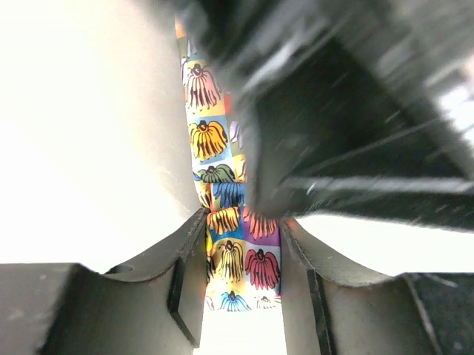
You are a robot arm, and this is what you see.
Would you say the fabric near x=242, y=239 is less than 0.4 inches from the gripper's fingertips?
No.
